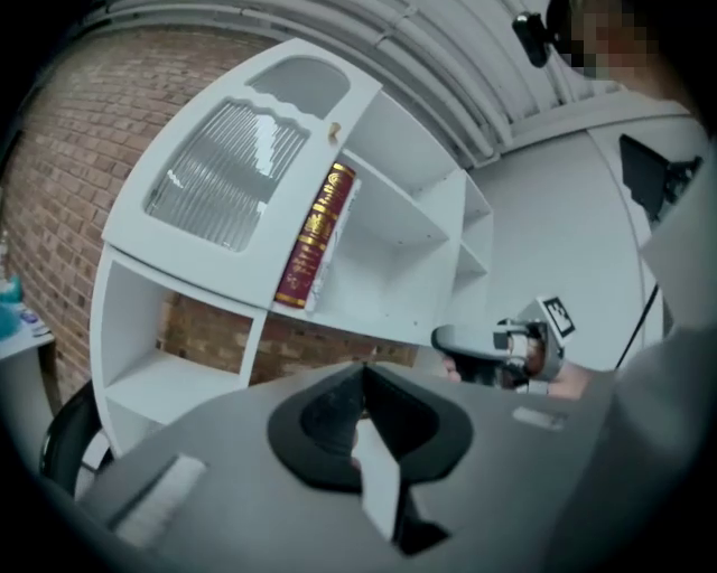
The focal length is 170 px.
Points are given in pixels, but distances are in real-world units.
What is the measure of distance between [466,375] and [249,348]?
0.962 feet

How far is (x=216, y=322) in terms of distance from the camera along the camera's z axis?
1.379 feet

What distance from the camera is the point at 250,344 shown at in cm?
21.8

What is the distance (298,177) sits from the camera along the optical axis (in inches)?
9.25

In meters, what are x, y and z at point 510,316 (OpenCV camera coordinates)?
(0.716, 0.174, 0.641)

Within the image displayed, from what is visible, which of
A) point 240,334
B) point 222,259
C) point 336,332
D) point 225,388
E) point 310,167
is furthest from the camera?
point 336,332

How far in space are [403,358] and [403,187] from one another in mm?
840

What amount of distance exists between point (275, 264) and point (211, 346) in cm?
45.2

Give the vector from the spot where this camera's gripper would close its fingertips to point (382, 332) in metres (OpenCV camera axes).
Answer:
(0.039, 0.057, 0.228)

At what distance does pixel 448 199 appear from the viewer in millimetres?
533

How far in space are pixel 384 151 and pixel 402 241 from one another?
36.1 centimetres

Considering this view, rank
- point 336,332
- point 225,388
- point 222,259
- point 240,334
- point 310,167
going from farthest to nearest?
point 336,332 > point 240,334 > point 225,388 > point 310,167 > point 222,259

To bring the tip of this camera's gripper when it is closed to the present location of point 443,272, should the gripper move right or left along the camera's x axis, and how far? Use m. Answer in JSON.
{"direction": "right", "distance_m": 0.236}

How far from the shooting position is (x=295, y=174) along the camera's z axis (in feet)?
0.762

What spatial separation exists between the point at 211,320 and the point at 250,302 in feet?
1.227

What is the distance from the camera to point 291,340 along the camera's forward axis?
21.17 inches

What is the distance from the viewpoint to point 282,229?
0.228m

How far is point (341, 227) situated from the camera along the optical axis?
0.285 metres

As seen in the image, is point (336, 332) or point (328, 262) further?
point (336, 332)

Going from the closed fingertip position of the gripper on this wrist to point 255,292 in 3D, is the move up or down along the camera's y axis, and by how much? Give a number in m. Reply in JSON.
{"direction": "up", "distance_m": 0.036}

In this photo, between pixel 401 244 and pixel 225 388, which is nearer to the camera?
pixel 225 388

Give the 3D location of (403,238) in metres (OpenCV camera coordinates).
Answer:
(0.156, -0.145, 0.580)

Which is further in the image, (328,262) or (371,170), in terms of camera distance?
(371,170)

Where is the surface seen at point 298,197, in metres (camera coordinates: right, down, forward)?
(-0.094, -0.126, 0.237)

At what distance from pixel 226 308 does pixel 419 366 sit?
32.21 inches

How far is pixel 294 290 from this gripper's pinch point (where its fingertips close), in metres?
0.178

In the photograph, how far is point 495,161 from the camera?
83.5 cm
